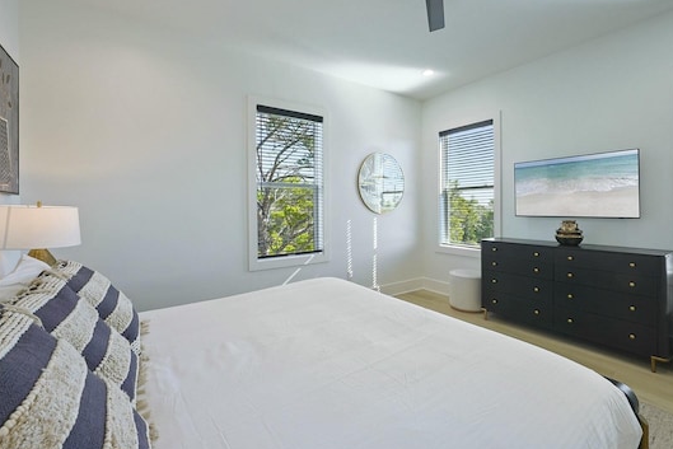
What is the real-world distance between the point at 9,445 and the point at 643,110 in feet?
13.2

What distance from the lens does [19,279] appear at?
4.12 ft

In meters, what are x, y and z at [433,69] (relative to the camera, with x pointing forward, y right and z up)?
(3.52, 1.11, 1.78)

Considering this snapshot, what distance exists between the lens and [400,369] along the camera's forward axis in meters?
1.20

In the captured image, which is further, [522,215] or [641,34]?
[522,215]

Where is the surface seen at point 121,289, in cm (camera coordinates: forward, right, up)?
(268, -175, -52)

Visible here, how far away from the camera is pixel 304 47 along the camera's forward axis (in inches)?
119

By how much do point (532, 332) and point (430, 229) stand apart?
185cm

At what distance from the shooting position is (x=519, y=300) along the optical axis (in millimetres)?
3194

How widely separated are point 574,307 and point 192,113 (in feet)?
12.5

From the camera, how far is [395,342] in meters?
1.42

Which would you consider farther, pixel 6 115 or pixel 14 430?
pixel 6 115

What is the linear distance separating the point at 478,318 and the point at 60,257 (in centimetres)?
393

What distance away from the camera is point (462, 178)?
4.24 meters

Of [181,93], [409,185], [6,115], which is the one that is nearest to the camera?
[6,115]

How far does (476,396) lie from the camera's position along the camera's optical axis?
1.03 metres

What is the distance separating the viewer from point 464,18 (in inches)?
99.3

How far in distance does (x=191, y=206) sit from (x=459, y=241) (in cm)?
335

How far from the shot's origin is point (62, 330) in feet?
3.15

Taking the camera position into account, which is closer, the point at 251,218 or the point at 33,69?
the point at 33,69

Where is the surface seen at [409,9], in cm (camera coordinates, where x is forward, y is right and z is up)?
(241, 57, 170)

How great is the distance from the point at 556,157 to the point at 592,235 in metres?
0.85

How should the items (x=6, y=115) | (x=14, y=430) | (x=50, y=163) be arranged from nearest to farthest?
(x=14, y=430) < (x=6, y=115) < (x=50, y=163)
